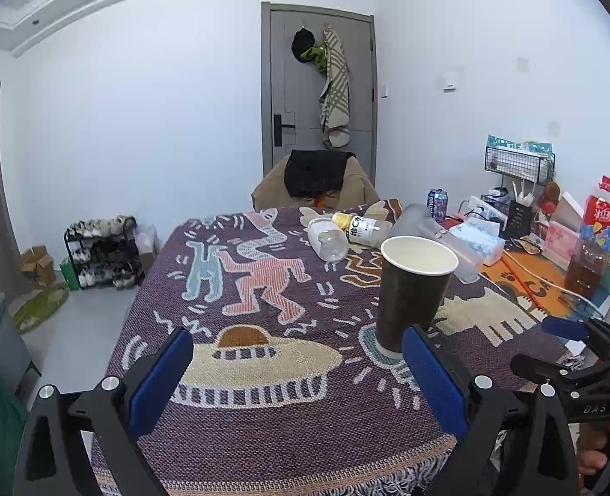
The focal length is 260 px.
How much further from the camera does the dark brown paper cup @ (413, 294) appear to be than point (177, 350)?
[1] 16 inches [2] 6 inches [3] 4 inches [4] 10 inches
[2] 6 inches

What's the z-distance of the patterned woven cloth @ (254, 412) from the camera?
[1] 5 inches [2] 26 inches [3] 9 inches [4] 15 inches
[3] 9 inches

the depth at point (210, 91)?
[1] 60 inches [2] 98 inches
[1] 60 inches

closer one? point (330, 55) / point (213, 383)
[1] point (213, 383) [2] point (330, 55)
[1] point (213, 383)

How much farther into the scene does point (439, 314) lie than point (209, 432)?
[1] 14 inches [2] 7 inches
[2] 7 inches

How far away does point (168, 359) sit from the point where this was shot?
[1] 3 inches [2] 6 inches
[1] 3 inches

